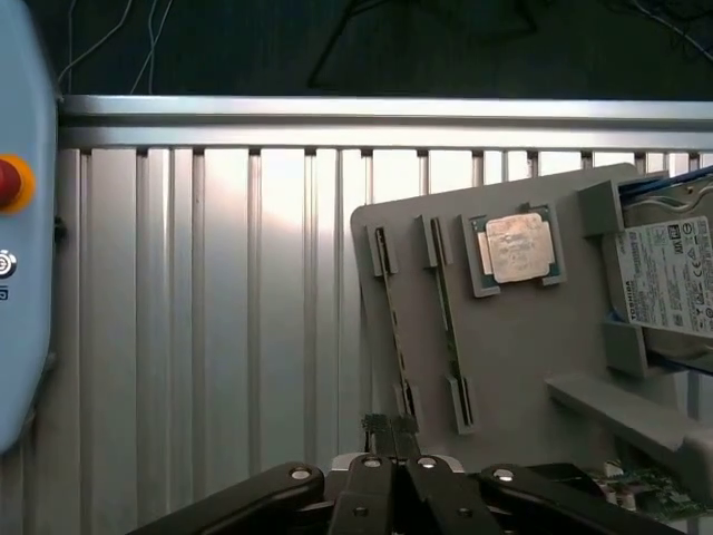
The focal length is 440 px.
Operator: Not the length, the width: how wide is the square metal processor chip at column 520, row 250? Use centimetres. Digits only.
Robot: 4.3
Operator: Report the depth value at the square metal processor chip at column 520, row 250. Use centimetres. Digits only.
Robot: 29.2
